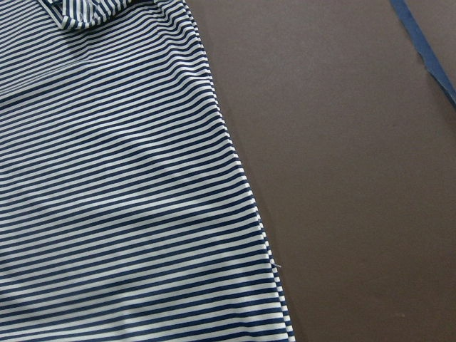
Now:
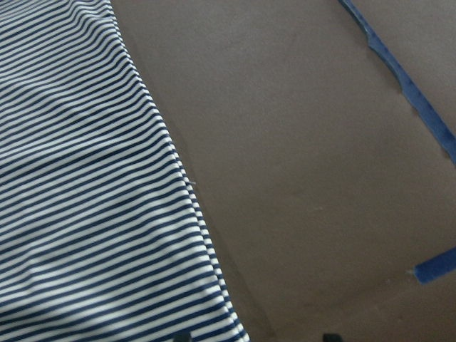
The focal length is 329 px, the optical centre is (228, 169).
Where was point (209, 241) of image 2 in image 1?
[291, 329]
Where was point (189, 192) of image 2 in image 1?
[274, 274]
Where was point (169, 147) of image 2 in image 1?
[258, 226]
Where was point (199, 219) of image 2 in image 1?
[282, 305]
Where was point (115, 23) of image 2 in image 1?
[212, 84]
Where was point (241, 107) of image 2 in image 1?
[332, 194]
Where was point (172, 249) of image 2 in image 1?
[255, 330]
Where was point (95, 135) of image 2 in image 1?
[187, 198]
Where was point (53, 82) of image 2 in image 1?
[149, 136]
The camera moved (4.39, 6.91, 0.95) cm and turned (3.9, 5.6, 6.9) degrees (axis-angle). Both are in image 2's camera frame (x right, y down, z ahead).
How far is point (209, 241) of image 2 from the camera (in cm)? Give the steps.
In image 1: (291, 329)
Lens distortion: small
With the camera's turn undone = (291, 329) rotated by (-3.9, -5.6, -6.9) degrees = (280, 348)
Shift in y = 348 - 241 = 107 px
Pixels from centre = 348 - 169 = 179 px
Depth = (focal length * move down - pixels from centre * move ahead) / shift = (329 * 6.91 - 179 * 0.95) / 107 = (2273.39 - 170.05) / 107 = 2103.34 / 107 = 19.7 cm
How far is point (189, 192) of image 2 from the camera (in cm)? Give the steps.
In image 1: (274, 274)
Lens distortion: small
With the camera's turn undone = (274, 274) rotated by (-3.9, -5.6, -6.9) degrees = (256, 293)
Shift in y = 293 - 192 = 101 px
Pixels from centre = 293 - 169 = 124 px
Depth = (focal length * move down - pixels from centre * move ahead) / shift = (329 * 6.91 - 124 * 0.95) / 101 = (2273.39 - 117.8) / 101 = 2155.59 / 101 = 21.3 cm
